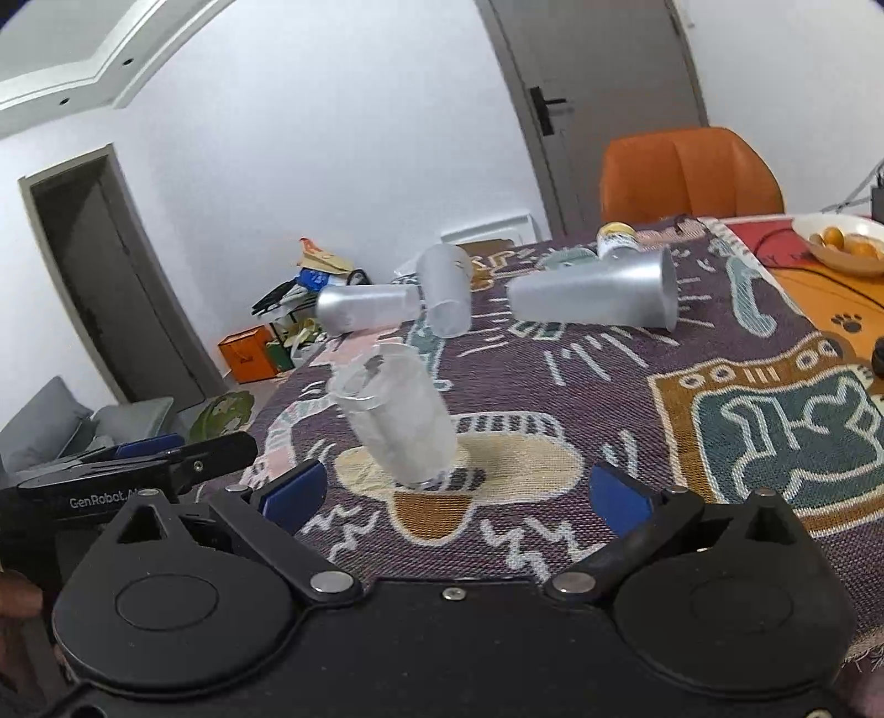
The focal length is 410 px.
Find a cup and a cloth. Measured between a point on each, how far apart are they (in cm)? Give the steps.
Cup: at (443, 268), depth ≈ 55.3 cm
Cloth: at (729, 405), depth ≈ 26.6 cm
Difference across the image ≈ 27.9 cm
Depth difference = 55.3 - 26.6 = 28.7 cm
Distance = sqrt(difference across the image^2 + depth difference^2) = sqrt(27.9^2 + 28.7^2) = 40.0 cm
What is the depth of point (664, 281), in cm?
35.0
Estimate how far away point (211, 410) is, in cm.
248.8
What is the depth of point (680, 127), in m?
1.42
